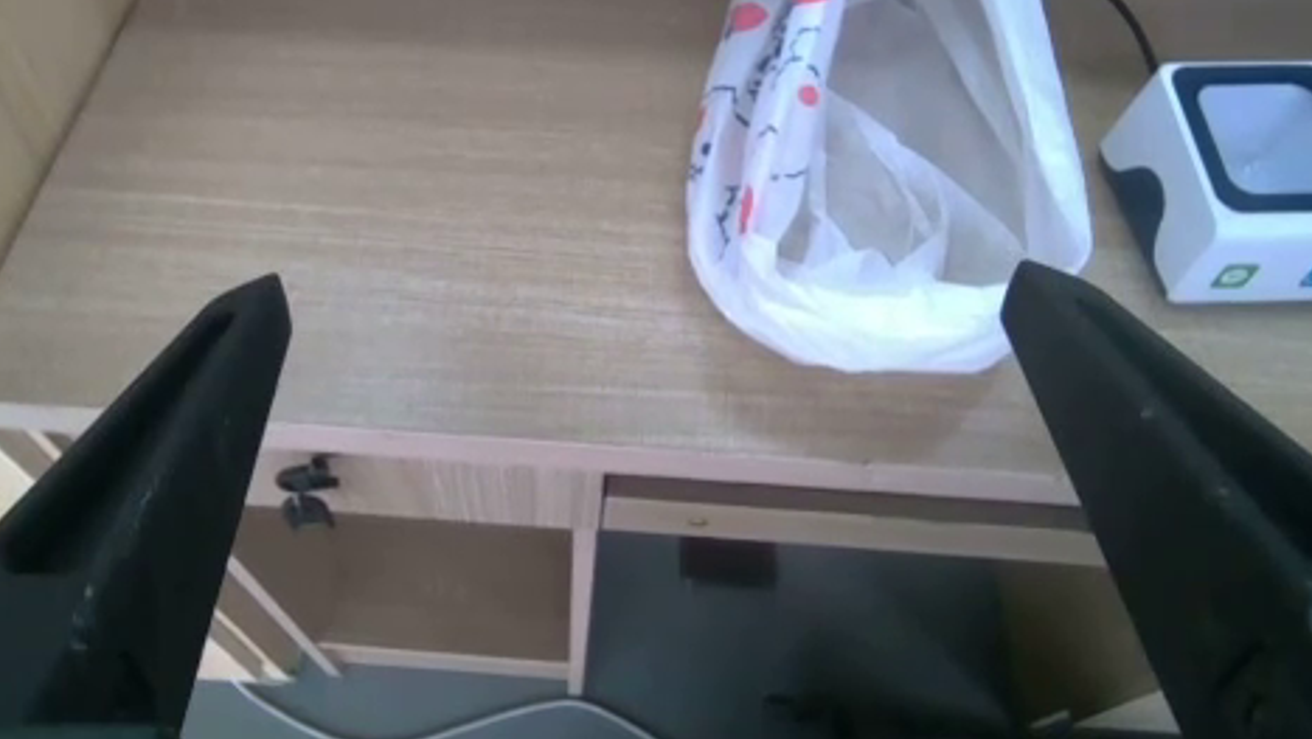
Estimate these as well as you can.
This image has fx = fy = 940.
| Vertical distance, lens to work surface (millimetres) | 385 |
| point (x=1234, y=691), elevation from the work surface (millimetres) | 298 |
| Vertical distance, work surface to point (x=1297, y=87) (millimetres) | 66 |
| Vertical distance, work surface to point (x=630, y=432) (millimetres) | 0 |
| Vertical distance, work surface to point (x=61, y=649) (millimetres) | 310 |
